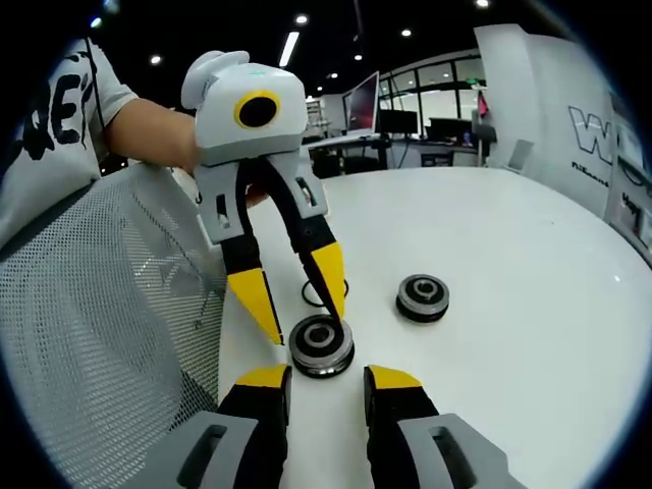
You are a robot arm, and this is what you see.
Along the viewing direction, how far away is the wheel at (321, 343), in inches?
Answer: 5.0 inches
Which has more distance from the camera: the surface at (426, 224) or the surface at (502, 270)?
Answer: the surface at (426, 224)
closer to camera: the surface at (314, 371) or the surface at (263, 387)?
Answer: the surface at (263, 387)
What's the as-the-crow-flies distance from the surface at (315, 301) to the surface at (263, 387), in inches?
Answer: 4.3 inches
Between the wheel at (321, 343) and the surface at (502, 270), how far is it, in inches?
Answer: 8.2 inches
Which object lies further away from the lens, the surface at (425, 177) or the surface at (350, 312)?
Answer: the surface at (425, 177)
